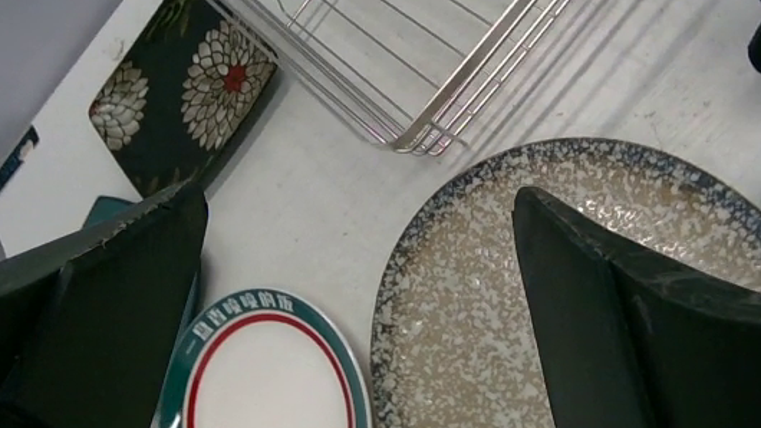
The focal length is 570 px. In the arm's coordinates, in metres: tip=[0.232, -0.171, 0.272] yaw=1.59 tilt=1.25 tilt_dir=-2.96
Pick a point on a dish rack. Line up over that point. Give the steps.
Dish rack: at (405, 6)
Where the gripper would land: (545, 273)
Error right in the picture ~ -0.097 m
Error up in the picture ~ 0.226 m
Picture right, in the arm's axes = (cos(yaw), sin(yaw)) = (cos(1.59), sin(1.59)) = (-0.019, 1.000)
Picture up, in the arm's axes = (-sin(yaw), cos(yaw)) = (-1.000, -0.019)
Move = error right * picture right + error up * picture up = -0.097 * (-0.019, 1.000) + 0.226 * (-1.000, -0.019) = (-0.224, -0.101) m
Target = tip + move = (0.232, -0.171) + (-0.224, -0.101) = (0.008, -0.272) m
Distance to move = sqrt((-0.224)**2 + (-0.101)**2) = 0.246 m
Lined up already (within 0.02 m)? 0.246 >= 0.02, so no
